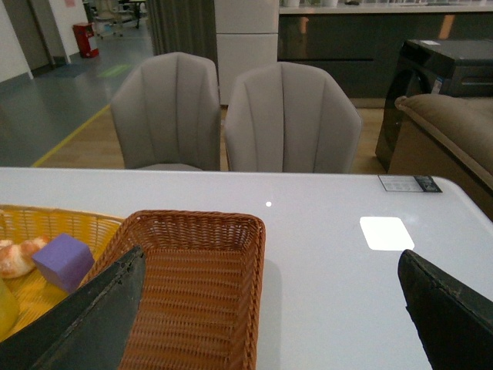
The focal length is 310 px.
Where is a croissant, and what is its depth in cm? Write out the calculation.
Position in the image: (16, 261)
Endpoints: (22, 242), (26, 274)
Size in pixels = √((26 − 22)² + (274 − 242)²) = 32 px
Physical size ≈ 5.5 cm
Distance from the camera = focal length × physical size / size in pixels = 310 × 5.5 / 32 = 53.3 cm
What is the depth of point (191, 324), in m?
0.43
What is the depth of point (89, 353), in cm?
7.1
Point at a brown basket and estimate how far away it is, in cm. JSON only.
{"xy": [197, 319], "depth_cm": 43.3}
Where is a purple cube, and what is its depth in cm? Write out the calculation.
Position in the image: (65, 260)
Endpoints: (48, 280), (76, 239)
Size in pixels = √((76 − 48)² + (280 − 239)²) = 50 px
Physical size ≈ 7.4 cm
Distance from the camera = focal length × physical size / size in pixels = 310 × 7.4 / 50 = 45.9 cm
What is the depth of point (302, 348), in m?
0.41
